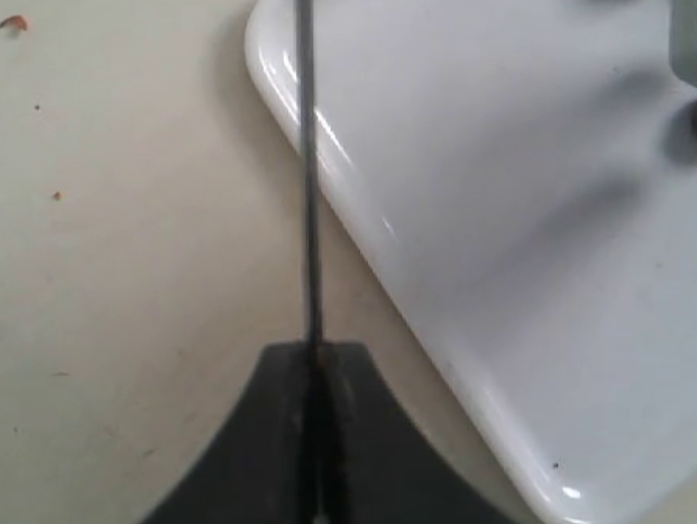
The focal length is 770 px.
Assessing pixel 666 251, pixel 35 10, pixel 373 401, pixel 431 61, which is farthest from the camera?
pixel 666 251

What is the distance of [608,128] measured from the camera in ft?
1.082

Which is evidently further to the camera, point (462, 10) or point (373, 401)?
point (462, 10)

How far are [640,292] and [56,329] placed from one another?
238 mm

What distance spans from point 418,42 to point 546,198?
8.4 centimetres

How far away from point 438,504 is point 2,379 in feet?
0.829

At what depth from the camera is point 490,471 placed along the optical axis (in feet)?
1.073

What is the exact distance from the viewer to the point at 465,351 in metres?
0.320

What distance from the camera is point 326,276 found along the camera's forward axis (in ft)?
1.018

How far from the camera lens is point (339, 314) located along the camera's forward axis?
31.2 cm

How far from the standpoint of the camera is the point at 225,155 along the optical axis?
30.0cm

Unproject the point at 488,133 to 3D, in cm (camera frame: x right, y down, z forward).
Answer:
(5.8, -5.3, 31.9)

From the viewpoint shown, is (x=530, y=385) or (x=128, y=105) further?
(x=530, y=385)

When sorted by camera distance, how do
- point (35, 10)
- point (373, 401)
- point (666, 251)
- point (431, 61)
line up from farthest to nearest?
point (666, 251) → point (431, 61) → point (35, 10) → point (373, 401)

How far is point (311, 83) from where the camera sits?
30.1 cm

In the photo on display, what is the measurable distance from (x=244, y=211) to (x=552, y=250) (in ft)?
0.425

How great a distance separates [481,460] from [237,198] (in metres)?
0.146

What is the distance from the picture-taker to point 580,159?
328mm

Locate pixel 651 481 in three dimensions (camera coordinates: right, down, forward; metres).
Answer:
(0.125, 0.090, 0.339)

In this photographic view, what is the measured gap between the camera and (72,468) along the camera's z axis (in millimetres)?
294

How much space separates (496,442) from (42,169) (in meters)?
0.208

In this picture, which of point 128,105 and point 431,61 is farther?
point 431,61

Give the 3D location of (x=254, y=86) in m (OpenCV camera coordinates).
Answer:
(-0.037, -0.070, 0.301)
